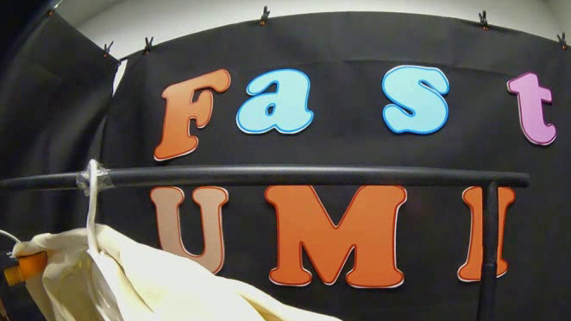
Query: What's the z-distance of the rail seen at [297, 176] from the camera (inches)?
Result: The z-distance from the camera to the rail seen at [297, 176] is 9.3 inches.
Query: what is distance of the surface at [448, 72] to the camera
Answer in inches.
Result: Along the camera's viewing axis, the surface at [448, 72] is 29.0 inches out.
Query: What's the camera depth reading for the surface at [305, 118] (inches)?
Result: The camera sees the surface at [305, 118] at a depth of 32.2 inches.
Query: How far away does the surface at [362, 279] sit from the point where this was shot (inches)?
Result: The surface at [362, 279] has a depth from the camera of 25.5 inches.
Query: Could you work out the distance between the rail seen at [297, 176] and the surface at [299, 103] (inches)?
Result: The real-world distance between the rail seen at [297, 176] and the surface at [299, 103] is approximately 25.2 inches.
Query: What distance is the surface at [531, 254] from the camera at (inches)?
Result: The depth of the surface at [531, 254] is 20.3 inches.
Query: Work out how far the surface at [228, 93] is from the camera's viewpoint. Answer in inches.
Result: From where the picture was taken, the surface at [228, 93] is about 36.5 inches away.
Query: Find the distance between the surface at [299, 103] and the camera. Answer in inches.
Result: From the viewpoint of this photo, the surface at [299, 103] is 33.0 inches away.
